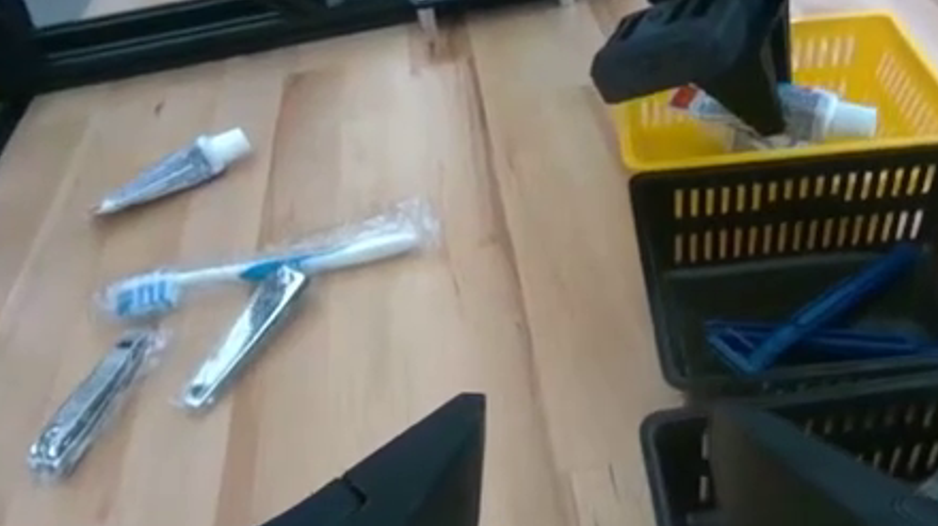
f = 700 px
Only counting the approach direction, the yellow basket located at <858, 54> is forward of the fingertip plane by 30 centimeters.
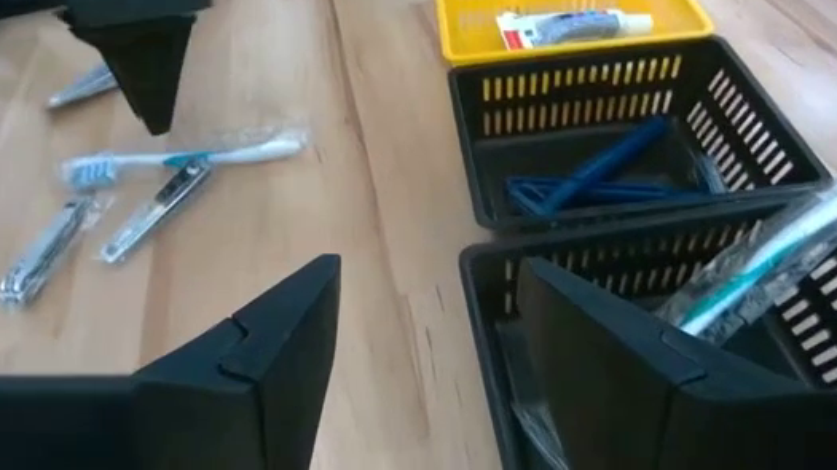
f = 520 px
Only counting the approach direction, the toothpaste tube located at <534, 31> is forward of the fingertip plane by 26 centimeters.
